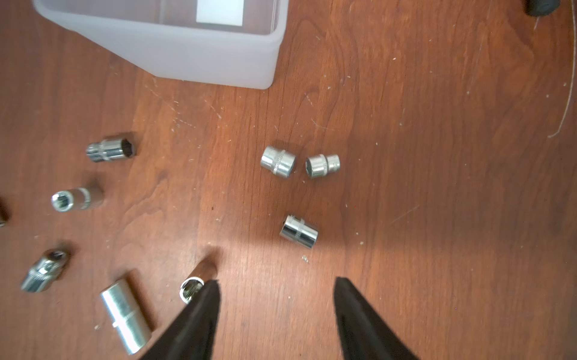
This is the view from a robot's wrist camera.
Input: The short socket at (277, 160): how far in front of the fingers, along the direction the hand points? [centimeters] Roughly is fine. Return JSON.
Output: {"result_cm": 7}
